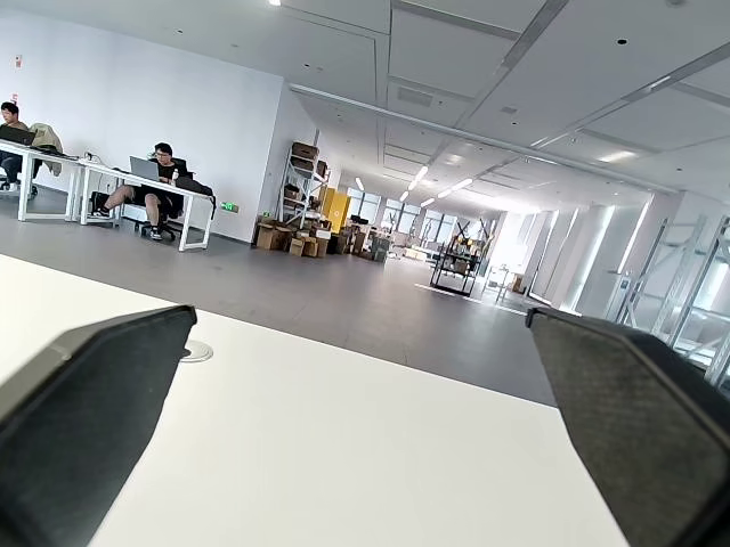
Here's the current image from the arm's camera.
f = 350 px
- I want the one farther from the camera, the spot at (618, 450) or the spot at (308, 386).
- the spot at (308, 386)
- I want the one farther from the camera, the spot at (45, 283) or the spot at (434, 446).
- the spot at (45, 283)
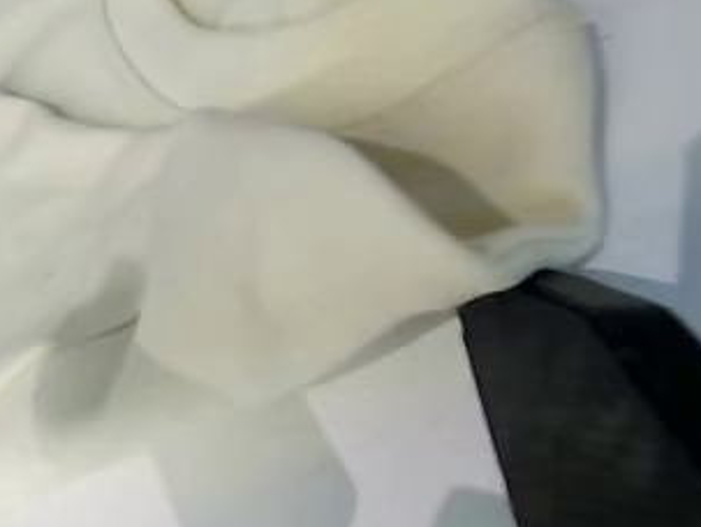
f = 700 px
- I want the one farther from the camera, the spot at (396, 15) or the spot at (387, 313).
- the spot at (396, 15)
- I want the one farther from the camera, the spot at (480, 502) or the spot at (126, 86).
- the spot at (126, 86)
